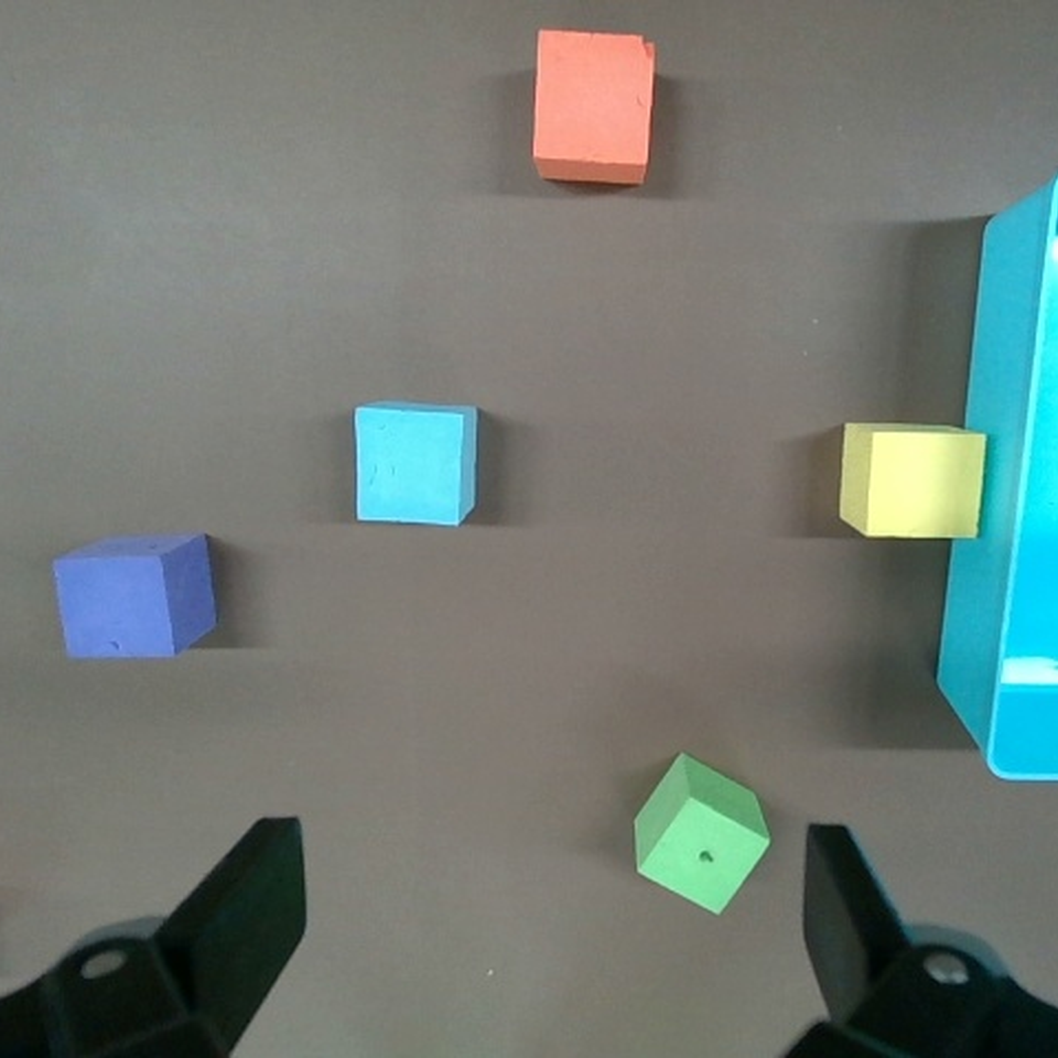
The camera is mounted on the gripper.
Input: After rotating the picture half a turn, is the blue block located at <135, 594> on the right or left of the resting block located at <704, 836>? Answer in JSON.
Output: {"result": "right"}
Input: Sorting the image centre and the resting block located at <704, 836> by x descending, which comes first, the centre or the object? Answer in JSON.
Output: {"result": "the object"}
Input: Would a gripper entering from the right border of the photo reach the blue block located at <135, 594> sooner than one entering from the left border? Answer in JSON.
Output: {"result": "no"}
